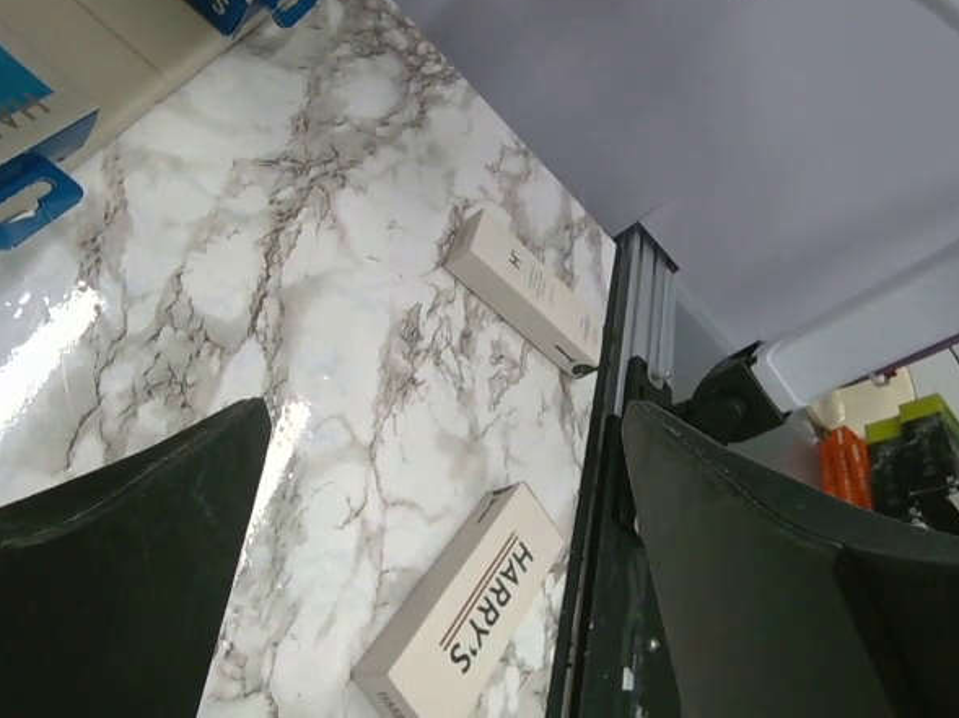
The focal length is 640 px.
**How deep is the blue box at [17, 119] relative to the fingertips, in the gripper's pointing direction?
A: 89 mm
B: 160 mm**
B: 160 mm

**Where's the blue box at [17, 119] relative to the claw, left or right?
A: right
B: left**
B: left

